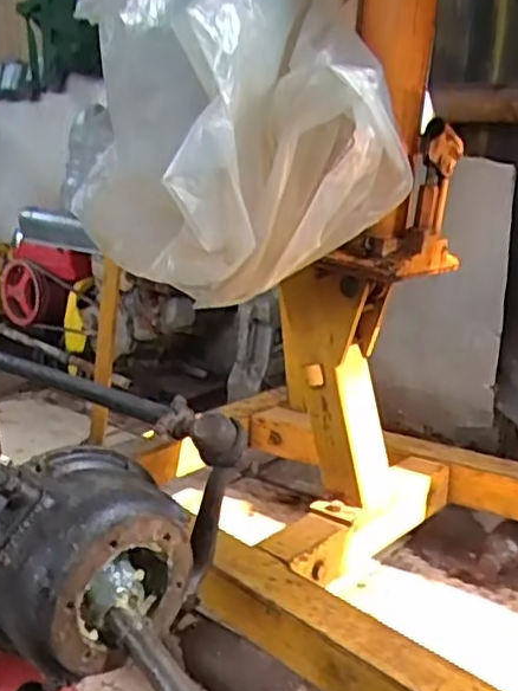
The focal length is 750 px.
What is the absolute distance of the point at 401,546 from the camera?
4.118ft

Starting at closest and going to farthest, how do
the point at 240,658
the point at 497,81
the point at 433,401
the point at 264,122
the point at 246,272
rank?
the point at 264,122 < the point at 246,272 < the point at 240,658 < the point at 497,81 < the point at 433,401

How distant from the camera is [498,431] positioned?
64.42 inches

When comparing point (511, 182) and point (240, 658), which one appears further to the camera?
point (511, 182)

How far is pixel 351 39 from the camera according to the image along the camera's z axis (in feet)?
2.474

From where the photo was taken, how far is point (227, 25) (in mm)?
698

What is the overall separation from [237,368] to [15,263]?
699 millimetres

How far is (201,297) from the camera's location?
88.2cm

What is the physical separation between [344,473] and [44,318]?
1212mm

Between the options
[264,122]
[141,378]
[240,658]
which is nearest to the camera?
[264,122]

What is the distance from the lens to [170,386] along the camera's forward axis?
205.1 cm

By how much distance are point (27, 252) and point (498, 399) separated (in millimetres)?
1258

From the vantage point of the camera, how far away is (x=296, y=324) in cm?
103.5

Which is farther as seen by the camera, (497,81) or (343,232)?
(497,81)

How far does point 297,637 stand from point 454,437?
0.983m

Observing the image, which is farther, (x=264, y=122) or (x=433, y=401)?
(x=433, y=401)

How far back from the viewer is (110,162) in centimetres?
93.5

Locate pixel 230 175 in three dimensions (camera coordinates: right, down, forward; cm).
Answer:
(-2.7, -15.9, 71.6)

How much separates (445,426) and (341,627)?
38.06 inches

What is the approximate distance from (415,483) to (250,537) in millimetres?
367

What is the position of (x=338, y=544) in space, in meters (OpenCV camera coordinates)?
(0.108, 0.270, 1.004)

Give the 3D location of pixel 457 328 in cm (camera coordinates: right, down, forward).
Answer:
(43.5, -3.7, 164.3)

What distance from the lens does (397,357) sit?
173.5cm
